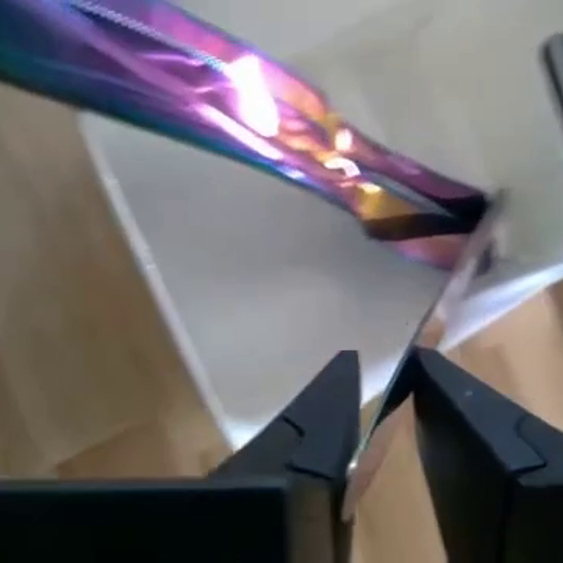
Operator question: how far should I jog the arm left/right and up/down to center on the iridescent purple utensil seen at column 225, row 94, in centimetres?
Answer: left by 3.9 centimetres / up by 5.5 centimetres
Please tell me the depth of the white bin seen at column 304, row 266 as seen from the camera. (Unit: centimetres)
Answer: 21.4 centimetres
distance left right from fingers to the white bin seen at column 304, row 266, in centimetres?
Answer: left by 2.7 centimetres
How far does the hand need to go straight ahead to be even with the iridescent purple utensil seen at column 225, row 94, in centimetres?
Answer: 3.4 centimetres
